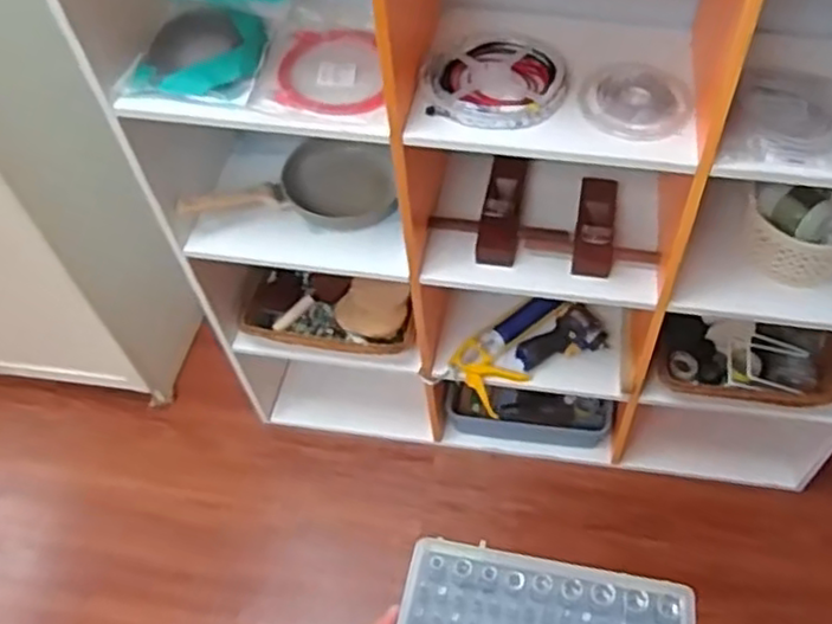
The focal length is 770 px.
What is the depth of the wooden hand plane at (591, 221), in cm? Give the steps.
Edge pixels: (598, 177), (592, 278)
Real size: about 16.7 cm
Size in pixels = sqrt((598 - 592)^2 + (278 - 177)^2) = 101 px
Distance from the camera = focal length * real size / size in pixels = 770 * 16.7 / 101 = 127.3 cm
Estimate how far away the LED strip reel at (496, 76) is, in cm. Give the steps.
Edge pixels: (425, 80), (567, 80)
Real size: about 19.8 cm
Size in pixels = 567 - 425 = 142 px
Distance from the camera = focal length * real size / size in pixels = 770 * 19.8 / 142 = 107.4 cm
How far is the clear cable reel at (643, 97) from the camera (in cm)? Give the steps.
Edge pixels: (582, 102), (691, 102)
Real size: about 14.9 cm
Size in pixels = 691 - 582 = 109 px
Distance from the camera = focal length * real size / size in pixels = 770 * 14.9 / 109 = 105.3 cm
